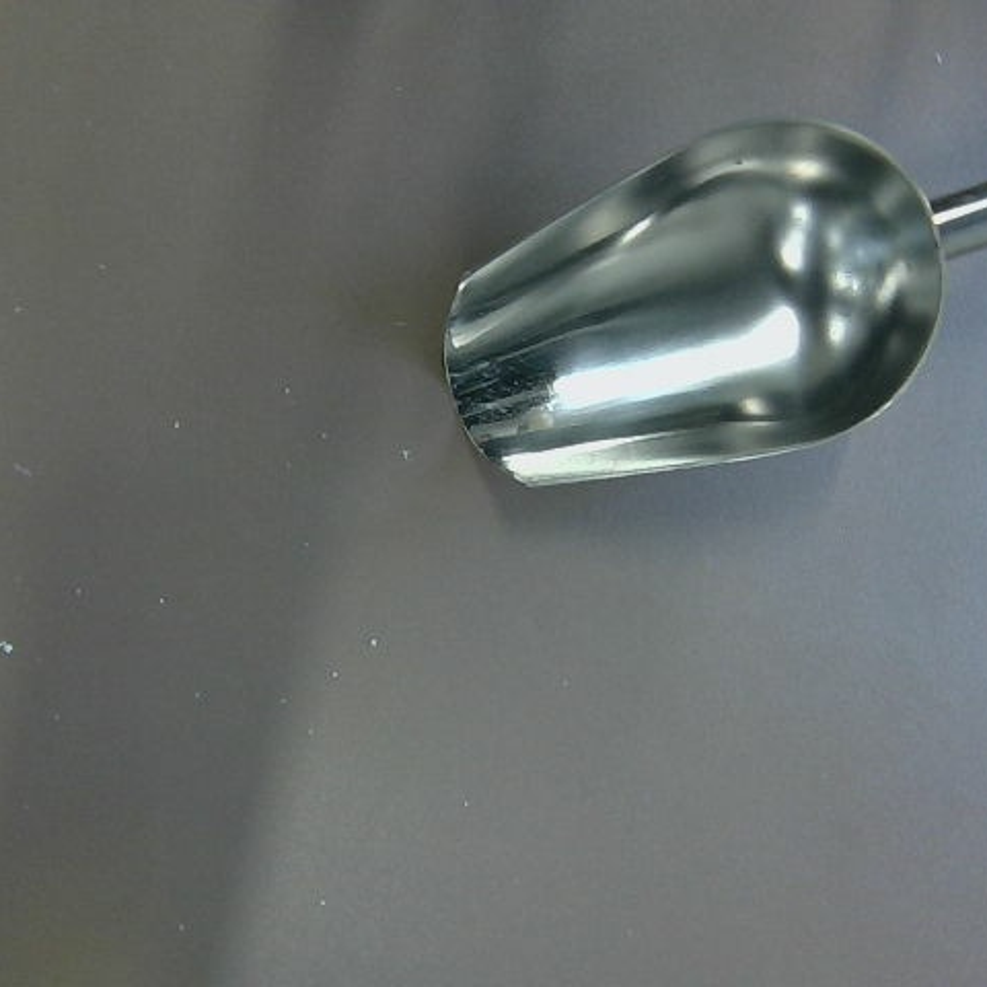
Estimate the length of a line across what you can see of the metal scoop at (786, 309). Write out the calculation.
Real span ≈ 9.7 cm
Endpoints: (760, 125), (806, 444)
Span in pixels = √((806 − 760)² + (444 − 125)²) = 322 px
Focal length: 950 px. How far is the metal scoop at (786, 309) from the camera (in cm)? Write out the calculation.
Distance = focal length × real span / span in pixels = 950 × 9.7 / 322 = 28.6 cm
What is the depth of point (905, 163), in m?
0.33
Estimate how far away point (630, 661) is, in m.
0.32
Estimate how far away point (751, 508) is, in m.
0.32
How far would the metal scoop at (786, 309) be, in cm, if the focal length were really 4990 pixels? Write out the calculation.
Distance = focal length × real span / span in pixels = 4990 × 9.7 / 322 = 150.3 cm
